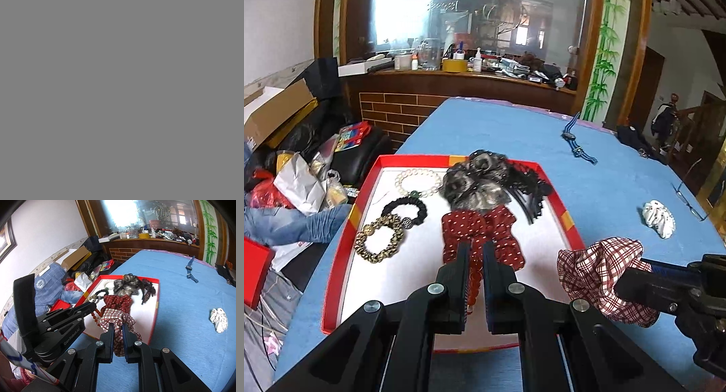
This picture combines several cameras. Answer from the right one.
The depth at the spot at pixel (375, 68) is 75.7 cm.
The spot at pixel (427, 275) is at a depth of 19.2 cm.
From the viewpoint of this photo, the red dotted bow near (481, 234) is 21.1 cm away.
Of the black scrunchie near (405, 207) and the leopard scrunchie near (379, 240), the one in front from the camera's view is the leopard scrunchie.
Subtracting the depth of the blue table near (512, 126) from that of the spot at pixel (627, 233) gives -24.8 cm.
